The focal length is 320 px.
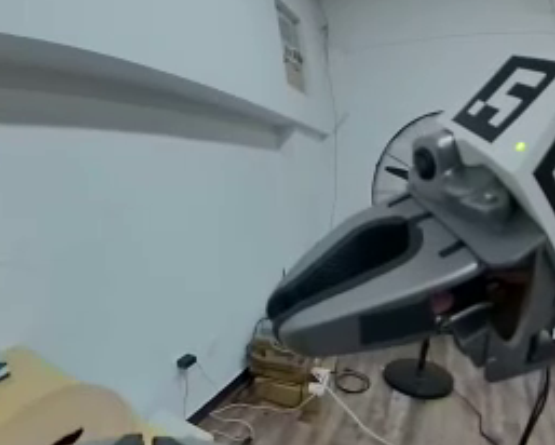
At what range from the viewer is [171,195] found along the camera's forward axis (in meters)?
1.214

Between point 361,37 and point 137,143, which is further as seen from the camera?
point 361,37

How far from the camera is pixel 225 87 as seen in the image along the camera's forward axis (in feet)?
4.340

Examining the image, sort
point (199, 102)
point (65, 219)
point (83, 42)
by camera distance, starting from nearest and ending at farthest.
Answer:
point (83, 42)
point (65, 219)
point (199, 102)

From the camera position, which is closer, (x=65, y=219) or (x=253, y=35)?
(x=65, y=219)

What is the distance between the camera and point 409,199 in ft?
0.708

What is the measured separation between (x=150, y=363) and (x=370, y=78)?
2.652 meters

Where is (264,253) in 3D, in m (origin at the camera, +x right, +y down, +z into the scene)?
(-0.072, 0.184, 1.976)

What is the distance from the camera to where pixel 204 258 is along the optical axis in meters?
1.406

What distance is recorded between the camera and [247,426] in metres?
1.421

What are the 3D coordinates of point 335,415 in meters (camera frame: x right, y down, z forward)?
(0.355, 0.965, 1.575)

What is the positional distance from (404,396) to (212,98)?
1.854 meters

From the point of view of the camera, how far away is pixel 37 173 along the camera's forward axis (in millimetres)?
704

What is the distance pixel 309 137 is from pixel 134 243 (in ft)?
6.142

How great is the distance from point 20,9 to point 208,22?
2.711ft

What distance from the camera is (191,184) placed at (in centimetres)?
133.4

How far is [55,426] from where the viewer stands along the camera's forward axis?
305mm

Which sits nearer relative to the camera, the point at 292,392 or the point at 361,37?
the point at 292,392

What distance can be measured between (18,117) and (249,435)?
1.577 m

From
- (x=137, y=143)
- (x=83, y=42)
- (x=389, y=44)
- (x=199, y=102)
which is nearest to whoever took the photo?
(x=83, y=42)

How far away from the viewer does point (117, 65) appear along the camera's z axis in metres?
0.847

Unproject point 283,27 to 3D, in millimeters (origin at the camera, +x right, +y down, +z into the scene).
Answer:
(110, -1286, 2128)

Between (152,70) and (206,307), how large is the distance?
99.8cm
